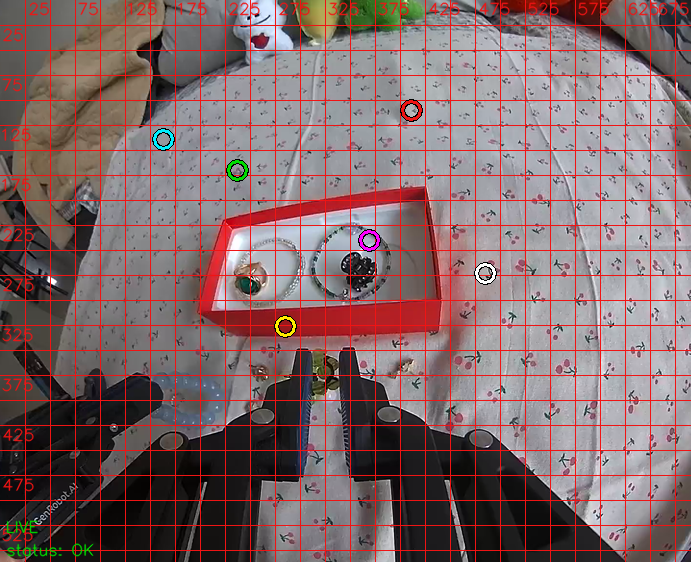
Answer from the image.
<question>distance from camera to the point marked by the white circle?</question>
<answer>22 cm</answer>
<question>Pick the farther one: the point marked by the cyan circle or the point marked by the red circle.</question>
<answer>The point marked by the cyan circle</answer>
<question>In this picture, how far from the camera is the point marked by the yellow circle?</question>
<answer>22 cm</answer>
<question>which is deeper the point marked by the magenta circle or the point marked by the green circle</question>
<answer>The point marked by the green circle</answer>
